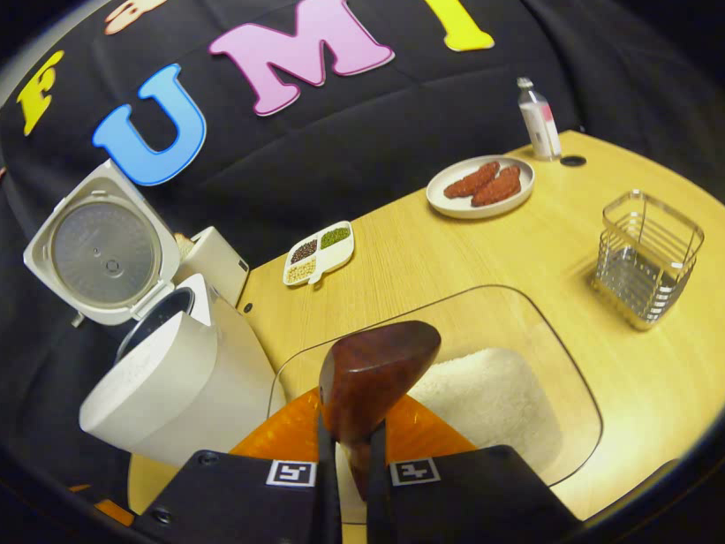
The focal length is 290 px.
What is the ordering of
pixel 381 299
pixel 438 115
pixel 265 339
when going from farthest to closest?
1. pixel 438 115
2. pixel 265 339
3. pixel 381 299

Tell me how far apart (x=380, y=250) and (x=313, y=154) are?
32.4 centimetres

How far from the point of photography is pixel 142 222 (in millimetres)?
311

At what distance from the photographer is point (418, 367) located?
0.09 m

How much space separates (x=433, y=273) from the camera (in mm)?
377

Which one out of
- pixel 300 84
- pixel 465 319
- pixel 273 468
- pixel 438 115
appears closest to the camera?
pixel 273 468

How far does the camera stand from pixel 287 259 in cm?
57.5

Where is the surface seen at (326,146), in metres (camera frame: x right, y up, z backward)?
(-0.081, 0.328, -0.589)

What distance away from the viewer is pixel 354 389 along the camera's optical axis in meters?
0.08

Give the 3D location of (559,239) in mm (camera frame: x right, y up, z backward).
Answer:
(260, 45, -306)

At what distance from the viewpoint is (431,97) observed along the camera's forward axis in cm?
54.1

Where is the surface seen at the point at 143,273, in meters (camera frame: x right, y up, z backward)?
(-0.344, -0.007, -0.349)

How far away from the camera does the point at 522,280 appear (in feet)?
0.96

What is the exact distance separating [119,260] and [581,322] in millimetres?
606

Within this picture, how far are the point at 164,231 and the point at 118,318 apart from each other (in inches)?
8.46

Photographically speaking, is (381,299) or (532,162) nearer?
(381,299)

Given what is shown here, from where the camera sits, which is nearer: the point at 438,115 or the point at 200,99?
the point at 200,99

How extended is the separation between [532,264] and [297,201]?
548mm

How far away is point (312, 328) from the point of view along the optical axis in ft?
1.31

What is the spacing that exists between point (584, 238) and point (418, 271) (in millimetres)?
242

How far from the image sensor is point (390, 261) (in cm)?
44.0

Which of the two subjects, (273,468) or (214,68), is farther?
(214,68)

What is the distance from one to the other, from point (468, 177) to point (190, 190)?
0.64 m
